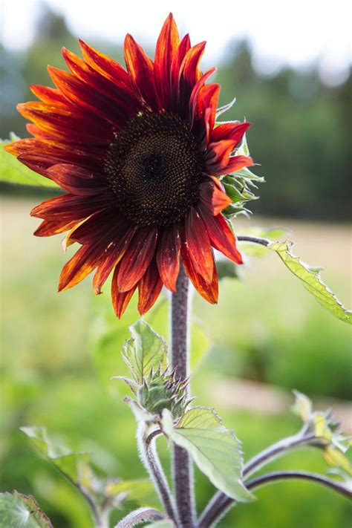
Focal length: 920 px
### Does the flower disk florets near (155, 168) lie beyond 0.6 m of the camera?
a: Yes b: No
b

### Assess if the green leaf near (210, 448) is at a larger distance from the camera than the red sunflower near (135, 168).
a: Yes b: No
b

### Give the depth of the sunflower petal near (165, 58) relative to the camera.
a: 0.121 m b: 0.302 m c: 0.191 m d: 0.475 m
d

